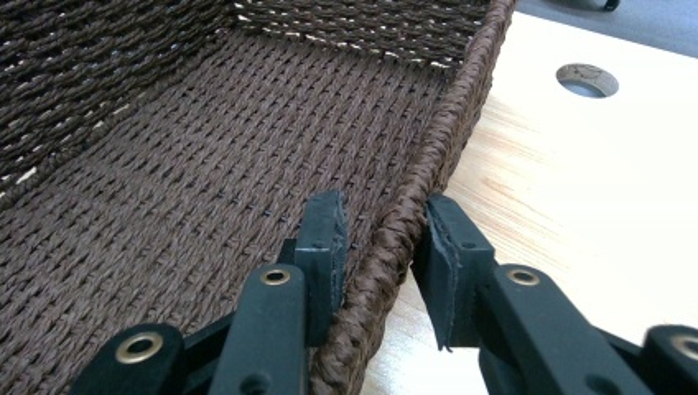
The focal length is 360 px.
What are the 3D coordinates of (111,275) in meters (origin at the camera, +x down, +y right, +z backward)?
(0.042, -0.129, -0.193)

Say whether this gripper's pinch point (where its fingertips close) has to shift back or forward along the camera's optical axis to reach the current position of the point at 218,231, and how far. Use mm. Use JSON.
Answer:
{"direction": "forward", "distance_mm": 94}

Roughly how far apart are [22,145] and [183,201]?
0.107m

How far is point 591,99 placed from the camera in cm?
29.0

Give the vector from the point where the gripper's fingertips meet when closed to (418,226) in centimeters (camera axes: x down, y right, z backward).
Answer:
(-0.1, 0.9, 2.2)

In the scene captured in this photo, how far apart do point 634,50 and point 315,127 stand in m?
0.311

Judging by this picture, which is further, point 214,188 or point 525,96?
point 525,96

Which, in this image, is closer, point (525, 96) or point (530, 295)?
point (530, 295)

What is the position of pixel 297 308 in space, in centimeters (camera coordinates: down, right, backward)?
(1.9, -0.9, -6.2)

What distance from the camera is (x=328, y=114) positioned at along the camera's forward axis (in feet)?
0.857

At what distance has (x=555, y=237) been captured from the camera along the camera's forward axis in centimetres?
21.5

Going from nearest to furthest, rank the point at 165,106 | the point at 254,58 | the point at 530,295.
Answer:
1. the point at 530,295
2. the point at 165,106
3. the point at 254,58

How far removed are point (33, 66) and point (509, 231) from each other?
305mm

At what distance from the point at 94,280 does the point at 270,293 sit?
6.98 inches

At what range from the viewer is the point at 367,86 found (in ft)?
0.909

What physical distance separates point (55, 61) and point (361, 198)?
210mm

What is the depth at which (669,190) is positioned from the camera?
233 mm

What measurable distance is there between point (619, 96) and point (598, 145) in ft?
0.226

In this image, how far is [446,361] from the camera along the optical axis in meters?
0.176

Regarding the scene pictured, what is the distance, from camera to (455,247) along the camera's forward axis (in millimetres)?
76

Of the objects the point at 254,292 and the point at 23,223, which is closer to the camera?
the point at 254,292

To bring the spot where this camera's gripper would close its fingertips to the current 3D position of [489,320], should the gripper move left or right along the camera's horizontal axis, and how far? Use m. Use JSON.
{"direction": "right", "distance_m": 0.018}

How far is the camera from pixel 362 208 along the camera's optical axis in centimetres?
20.9

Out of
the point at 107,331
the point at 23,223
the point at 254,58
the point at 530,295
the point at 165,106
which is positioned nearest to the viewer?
the point at 530,295

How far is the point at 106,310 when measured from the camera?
0.593ft

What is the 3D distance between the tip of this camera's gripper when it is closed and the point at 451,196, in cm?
13.7

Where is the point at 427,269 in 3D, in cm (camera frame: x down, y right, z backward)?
(1.8, 2.0, -8.9)
